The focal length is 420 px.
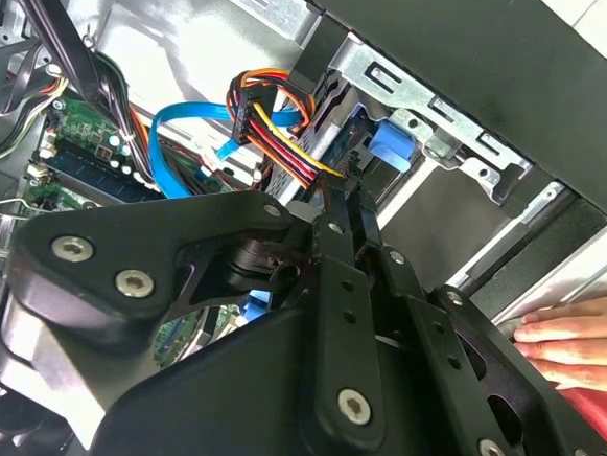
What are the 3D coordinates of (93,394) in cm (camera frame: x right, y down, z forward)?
(-3.4, 2.7, 6.6)

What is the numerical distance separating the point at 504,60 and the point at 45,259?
0.130 meters

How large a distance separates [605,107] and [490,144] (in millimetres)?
36

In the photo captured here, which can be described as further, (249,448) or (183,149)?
(183,149)

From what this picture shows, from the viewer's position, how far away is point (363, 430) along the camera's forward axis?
0.062 meters

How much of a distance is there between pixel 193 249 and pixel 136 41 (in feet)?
0.837

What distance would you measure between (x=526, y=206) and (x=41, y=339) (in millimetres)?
157

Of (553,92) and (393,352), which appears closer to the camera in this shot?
(393,352)

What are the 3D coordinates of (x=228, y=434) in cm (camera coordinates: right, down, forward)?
(-1.1, 3.0, 6.1)

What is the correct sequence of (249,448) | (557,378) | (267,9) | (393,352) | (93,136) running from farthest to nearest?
(557,378) > (93,136) > (267,9) > (393,352) > (249,448)

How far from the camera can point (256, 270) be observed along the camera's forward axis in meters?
0.115

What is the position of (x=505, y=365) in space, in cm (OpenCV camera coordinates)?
(5.0, 3.4, 10.2)

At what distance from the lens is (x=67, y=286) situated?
66mm

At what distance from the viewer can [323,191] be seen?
144 mm

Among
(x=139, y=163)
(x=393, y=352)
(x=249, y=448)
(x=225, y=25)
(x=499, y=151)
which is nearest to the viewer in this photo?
(x=249, y=448)

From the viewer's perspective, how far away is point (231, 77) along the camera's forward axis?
11.81 inches

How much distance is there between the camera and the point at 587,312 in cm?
38.5

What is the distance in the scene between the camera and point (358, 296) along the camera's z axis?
0.092m

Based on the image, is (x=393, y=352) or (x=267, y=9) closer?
(x=393, y=352)

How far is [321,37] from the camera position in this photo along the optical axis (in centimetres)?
12.6

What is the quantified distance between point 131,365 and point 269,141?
0.342 feet

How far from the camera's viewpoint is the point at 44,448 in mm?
332
